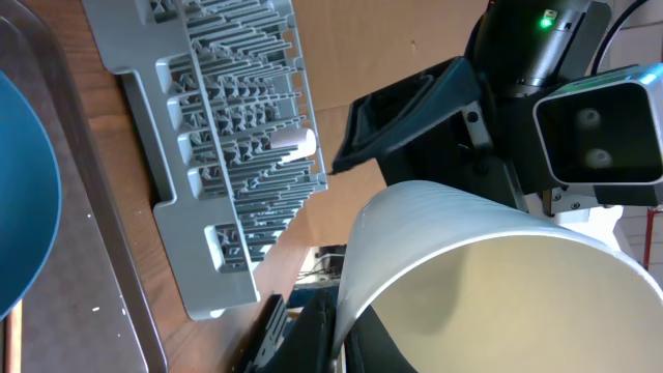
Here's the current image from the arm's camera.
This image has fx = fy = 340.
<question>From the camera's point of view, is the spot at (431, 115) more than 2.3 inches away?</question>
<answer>yes</answer>
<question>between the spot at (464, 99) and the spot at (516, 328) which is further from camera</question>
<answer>the spot at (464, 99)</answer>
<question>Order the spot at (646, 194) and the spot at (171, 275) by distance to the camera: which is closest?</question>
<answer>the spot at (646, 194)</answer>
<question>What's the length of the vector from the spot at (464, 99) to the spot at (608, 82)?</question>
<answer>2.1 inches</answer>
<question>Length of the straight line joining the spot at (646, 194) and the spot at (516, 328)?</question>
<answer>3.7 inches</answer>
